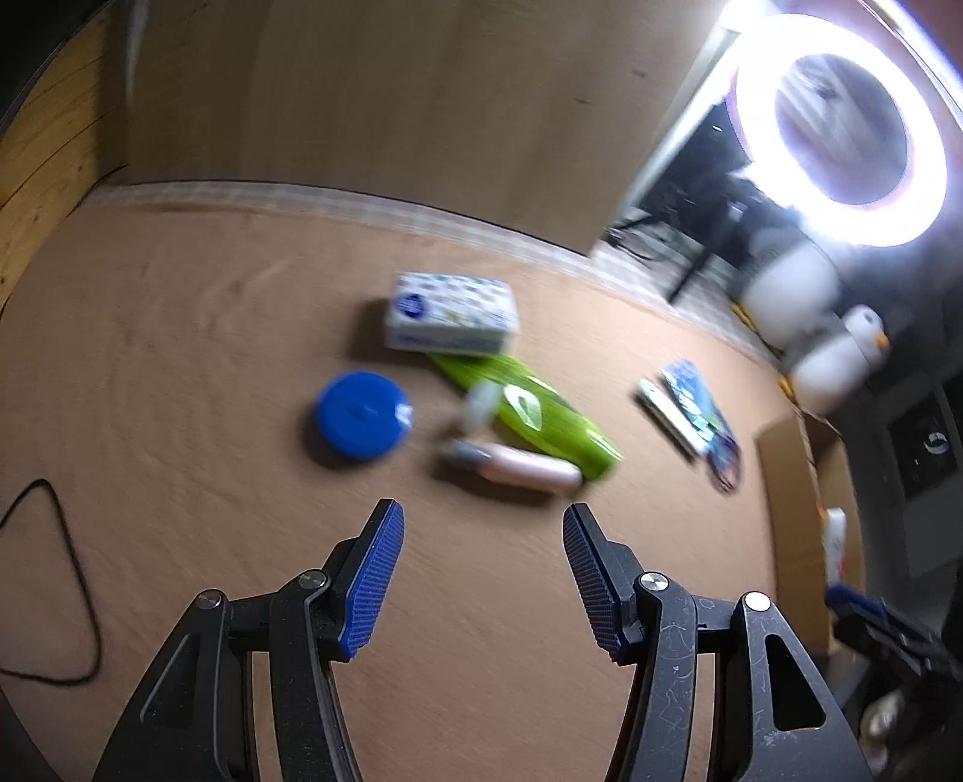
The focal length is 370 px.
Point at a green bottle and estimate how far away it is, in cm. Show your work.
Location: (533, 408)
Opposite edges: (468, 356), (607, 470)
Size in pixels = √((607 − 468)² + (470 − 356)²) = 180 px
True size ≈ 11.2 cm
Depth = focal length × true size ÷ size in pixels = 370 × 11.2 ÷ 180 = 23.0 cm
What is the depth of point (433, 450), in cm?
20.8
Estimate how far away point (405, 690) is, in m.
0.142
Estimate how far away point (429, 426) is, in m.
0.214
